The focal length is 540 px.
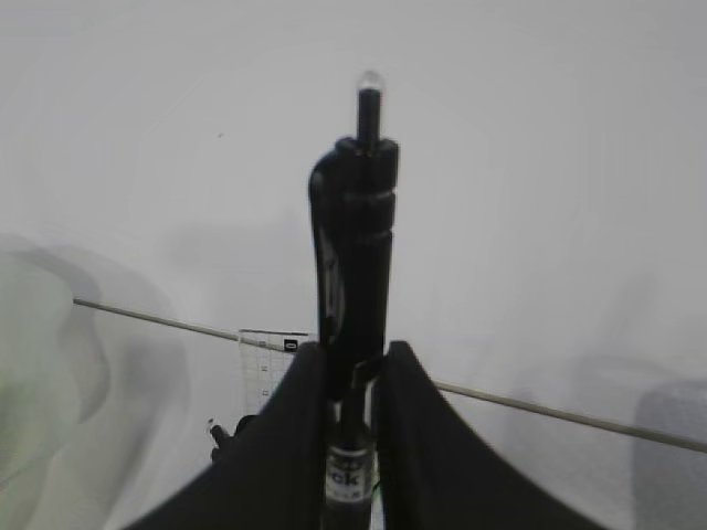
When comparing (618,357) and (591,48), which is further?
(591,48)

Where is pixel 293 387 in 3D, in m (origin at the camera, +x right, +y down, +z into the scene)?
(-0.011, 0.025, 0.096)

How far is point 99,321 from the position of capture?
1.122 feet

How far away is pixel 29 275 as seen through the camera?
0.306m

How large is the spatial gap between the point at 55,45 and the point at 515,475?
581mm

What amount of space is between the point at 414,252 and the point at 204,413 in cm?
17.1

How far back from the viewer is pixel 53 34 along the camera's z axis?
52.6cm

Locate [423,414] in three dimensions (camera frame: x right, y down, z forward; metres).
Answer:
(0.011, 0.027, 0.086)

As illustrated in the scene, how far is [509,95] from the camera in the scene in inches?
19.24

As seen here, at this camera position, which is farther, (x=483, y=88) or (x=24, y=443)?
(x=483, y=88)

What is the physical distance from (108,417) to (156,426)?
1.10 inches

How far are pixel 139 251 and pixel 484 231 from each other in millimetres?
243

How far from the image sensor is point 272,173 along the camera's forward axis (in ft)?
1.390

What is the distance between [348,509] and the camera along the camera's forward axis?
0.418ft

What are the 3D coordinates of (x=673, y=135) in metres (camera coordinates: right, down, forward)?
(0.267, -0.092, 0.460)

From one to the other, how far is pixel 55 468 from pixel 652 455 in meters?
0.320

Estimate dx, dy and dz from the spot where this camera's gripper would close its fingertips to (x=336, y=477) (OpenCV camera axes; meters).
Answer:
(-0.003, 0.027, 0.001)

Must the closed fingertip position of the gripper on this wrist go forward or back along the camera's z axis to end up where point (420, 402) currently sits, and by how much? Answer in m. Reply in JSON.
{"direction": "back", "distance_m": 0.031}

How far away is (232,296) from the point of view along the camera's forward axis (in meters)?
0.355

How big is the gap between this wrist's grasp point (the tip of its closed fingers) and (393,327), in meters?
0.226

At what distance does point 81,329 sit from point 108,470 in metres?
0.093

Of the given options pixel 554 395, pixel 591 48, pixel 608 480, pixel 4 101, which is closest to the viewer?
pixel 608 480

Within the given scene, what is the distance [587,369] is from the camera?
32.9cm

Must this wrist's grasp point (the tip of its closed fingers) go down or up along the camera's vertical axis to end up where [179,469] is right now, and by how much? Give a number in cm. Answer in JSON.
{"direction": "down", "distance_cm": 9.4}

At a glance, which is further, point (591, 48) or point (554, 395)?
point (591, 48)

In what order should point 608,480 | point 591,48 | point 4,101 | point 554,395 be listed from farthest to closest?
point 591,48 > point 4,101 > point 554,395 > point 608,480

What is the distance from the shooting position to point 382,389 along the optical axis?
0.335ft
